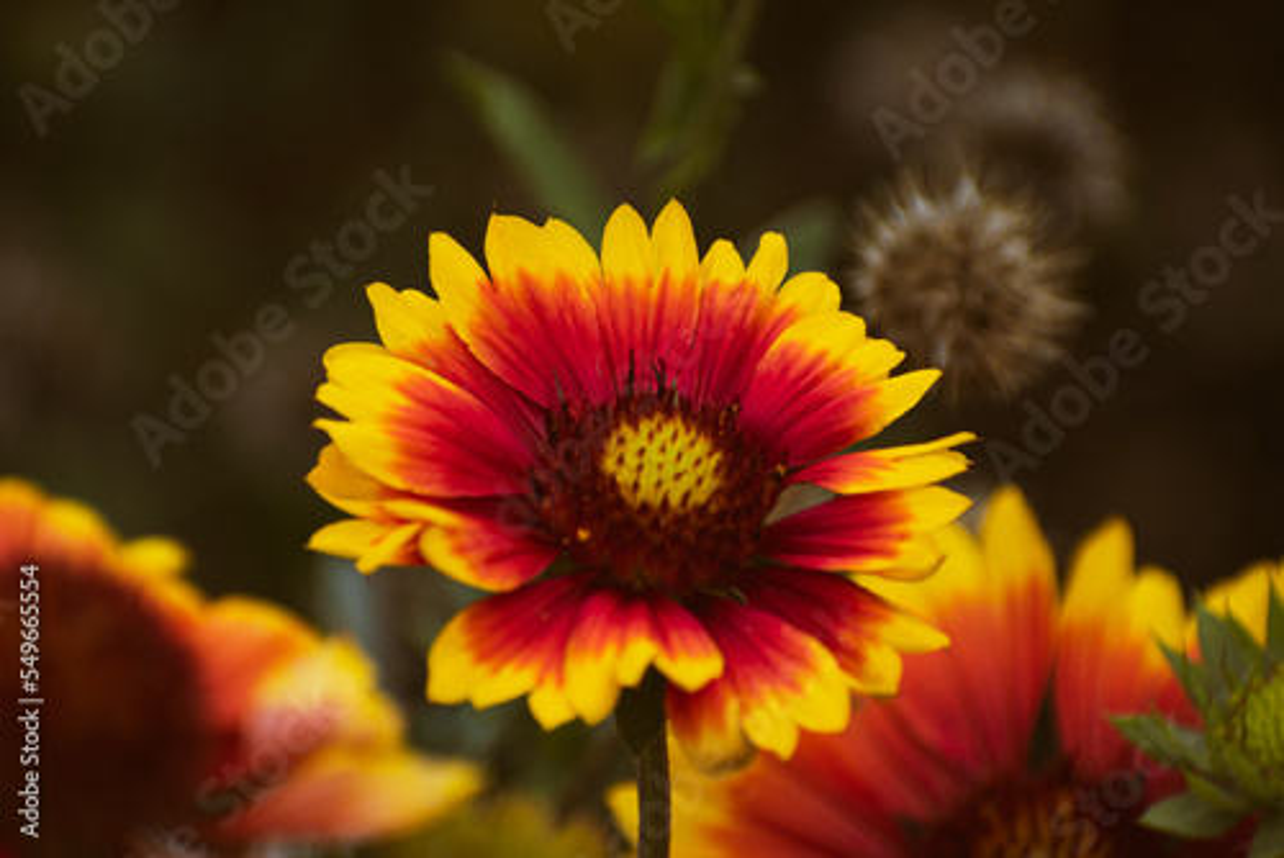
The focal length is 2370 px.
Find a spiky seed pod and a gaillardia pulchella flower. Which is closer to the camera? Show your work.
Spiky seed pod: at (966, 286), depth ≈ 26.2 cm
Gaillardia pulchella flower: at (640, 476), depth ≈ 21.4 cm
Depths: 21.4 < 26.2
Closer: gaillardia pulchella flower
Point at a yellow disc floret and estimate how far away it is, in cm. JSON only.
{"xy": [663, 463], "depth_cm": 21.5}
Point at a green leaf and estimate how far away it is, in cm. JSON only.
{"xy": [530, 142], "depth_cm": 28.9}
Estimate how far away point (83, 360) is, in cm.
38.5
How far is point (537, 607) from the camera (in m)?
0.20
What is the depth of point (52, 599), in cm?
24.9
